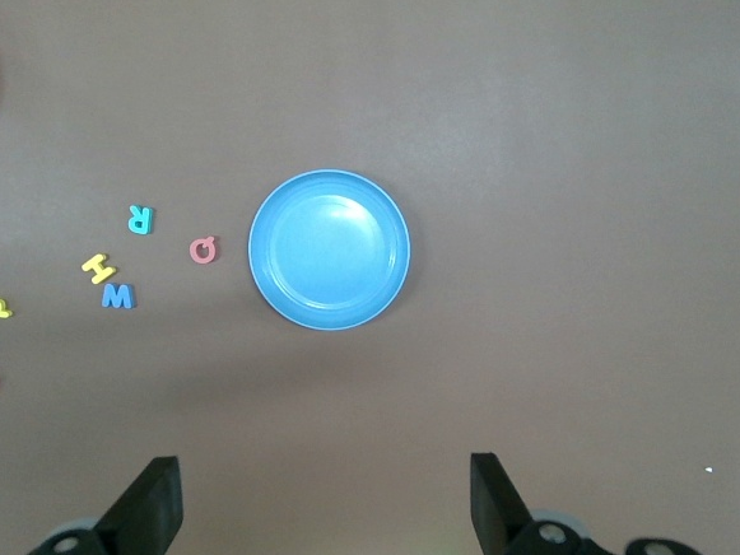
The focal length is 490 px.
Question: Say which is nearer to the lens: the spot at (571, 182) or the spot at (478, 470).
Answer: The spot at (478, 470).

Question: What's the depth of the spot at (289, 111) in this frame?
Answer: 60.1 cm.

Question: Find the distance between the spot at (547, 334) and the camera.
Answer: 63.8 cm.

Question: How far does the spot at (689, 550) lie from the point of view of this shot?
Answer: 9.6 cm.

